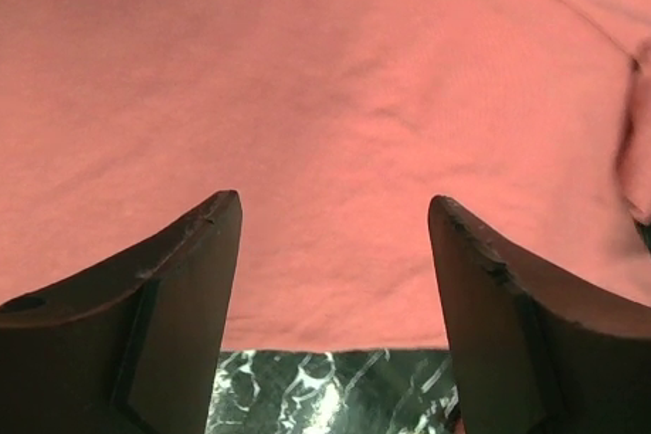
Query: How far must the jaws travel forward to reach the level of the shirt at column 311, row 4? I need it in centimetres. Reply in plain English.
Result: Measured along the approach axis, the fingertips are short of the shirt at column 311, row 4 by 10.9 cm.
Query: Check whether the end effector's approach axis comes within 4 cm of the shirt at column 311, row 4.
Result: yes
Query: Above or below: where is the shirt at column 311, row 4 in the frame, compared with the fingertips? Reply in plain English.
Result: In the frame, the shirt at column 311, row 4 is above the fingertips.
